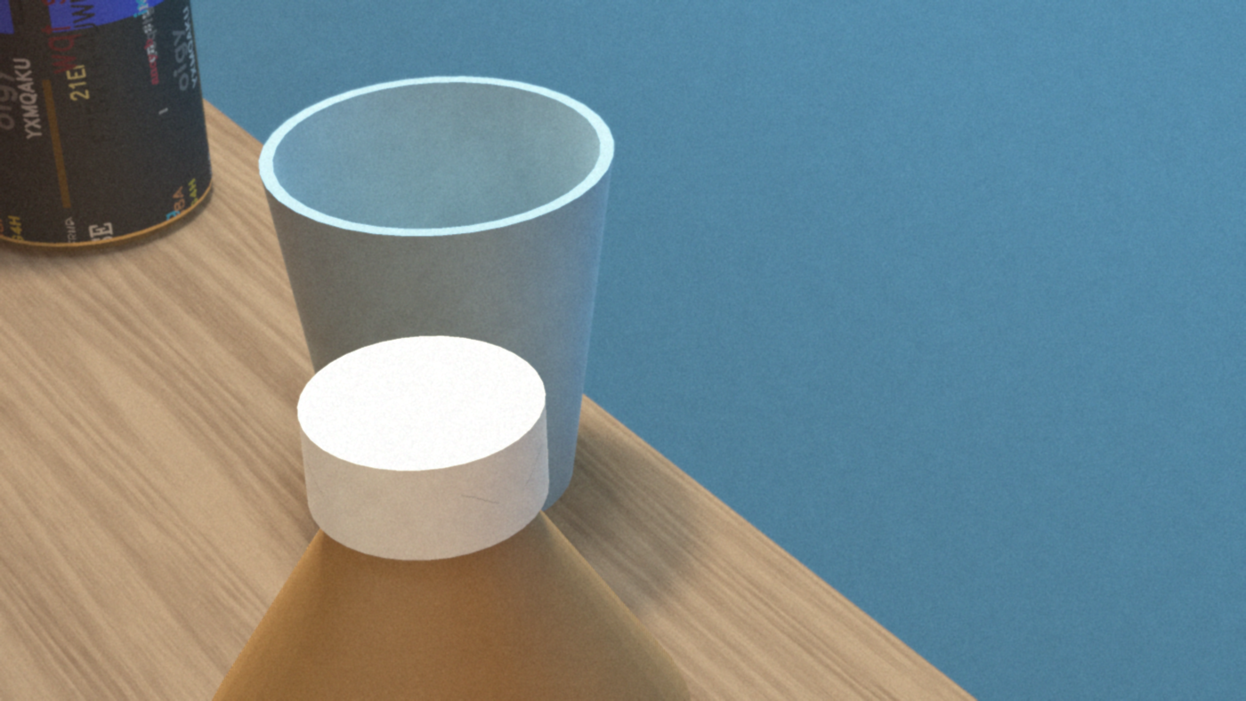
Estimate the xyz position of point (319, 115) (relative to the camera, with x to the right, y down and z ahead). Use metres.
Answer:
(-0.072, -0.056, 0.537)

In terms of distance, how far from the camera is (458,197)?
56.0 centimetres

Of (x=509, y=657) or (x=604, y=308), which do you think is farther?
(x=604, y=308)

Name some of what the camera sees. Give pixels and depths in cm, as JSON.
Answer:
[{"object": "cup", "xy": [443, 182], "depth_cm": 55.9}]

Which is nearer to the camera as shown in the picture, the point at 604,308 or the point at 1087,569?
the point at 1087,569

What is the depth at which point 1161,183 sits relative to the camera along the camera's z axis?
0.754 meters

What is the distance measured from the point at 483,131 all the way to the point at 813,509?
47.9 cm

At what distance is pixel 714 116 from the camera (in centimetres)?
96.6

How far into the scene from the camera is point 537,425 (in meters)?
0.272

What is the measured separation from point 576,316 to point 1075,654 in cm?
41.9

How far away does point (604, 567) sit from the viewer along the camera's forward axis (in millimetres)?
528

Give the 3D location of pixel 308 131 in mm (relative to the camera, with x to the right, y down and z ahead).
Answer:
(-74, -52, 534)

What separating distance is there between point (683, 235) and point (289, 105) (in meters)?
0.405

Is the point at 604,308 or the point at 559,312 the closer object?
the point at 559,312

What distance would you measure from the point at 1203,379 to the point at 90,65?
0.380 metres

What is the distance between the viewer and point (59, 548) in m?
0.538

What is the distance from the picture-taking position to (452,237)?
1.586 ft

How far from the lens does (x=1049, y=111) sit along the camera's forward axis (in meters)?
0.789
